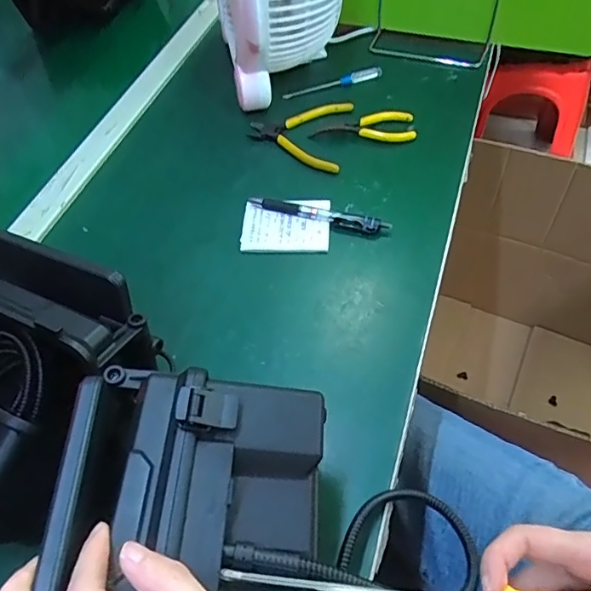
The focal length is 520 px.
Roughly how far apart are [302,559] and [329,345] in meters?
0.203

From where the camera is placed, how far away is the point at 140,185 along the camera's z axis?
581mm

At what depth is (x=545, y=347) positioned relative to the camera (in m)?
1.168

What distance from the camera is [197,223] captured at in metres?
0.550

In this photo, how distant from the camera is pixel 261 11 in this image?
1.706 ft

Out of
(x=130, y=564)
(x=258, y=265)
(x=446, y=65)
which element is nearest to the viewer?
(x=130, y=564)

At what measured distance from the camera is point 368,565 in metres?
0.355

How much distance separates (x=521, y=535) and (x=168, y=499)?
0.639 ft

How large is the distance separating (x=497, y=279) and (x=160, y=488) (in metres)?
1.006

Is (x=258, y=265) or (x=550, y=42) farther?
(x=550, y=42)

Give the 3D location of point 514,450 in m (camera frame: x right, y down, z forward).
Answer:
(0.227, 0.161, 0.537)

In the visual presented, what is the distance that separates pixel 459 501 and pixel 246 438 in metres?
0.299

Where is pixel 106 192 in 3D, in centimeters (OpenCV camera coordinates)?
(-20.8, -11.3, 57.1)

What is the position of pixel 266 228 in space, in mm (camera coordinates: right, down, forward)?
(-30, -67, 521)

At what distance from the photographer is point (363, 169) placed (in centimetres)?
55.7

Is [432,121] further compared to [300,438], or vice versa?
[432,121]

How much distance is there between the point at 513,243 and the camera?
103.5 centimetres

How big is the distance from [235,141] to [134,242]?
17.4 cm

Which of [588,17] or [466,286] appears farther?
[466,286]

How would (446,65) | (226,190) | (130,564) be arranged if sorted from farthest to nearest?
(446,65), (226,190), (130,564)

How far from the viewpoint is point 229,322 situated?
1.512 feet

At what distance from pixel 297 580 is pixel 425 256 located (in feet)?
1.032

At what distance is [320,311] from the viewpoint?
468 mm
